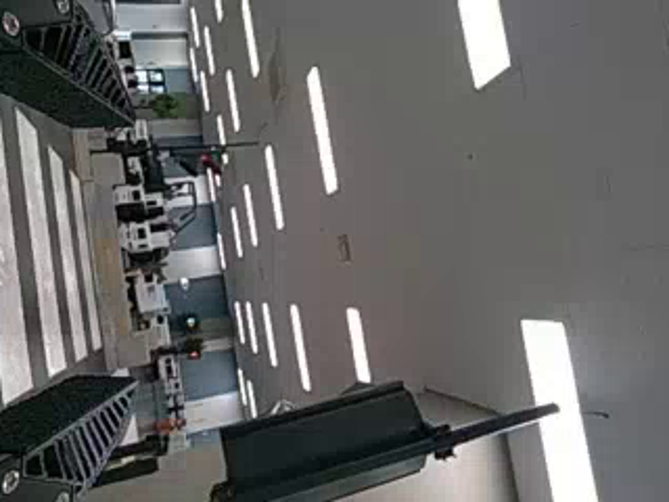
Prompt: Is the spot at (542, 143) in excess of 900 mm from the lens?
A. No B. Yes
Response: B.

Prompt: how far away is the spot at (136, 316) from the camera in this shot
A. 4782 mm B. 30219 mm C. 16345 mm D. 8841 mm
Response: D.

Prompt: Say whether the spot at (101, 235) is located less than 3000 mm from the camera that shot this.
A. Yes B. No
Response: B.

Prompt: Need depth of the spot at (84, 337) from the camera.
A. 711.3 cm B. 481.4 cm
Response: B.

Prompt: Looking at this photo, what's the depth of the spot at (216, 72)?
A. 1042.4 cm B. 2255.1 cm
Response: A.

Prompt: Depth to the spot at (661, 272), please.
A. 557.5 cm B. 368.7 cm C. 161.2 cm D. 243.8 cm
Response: C.

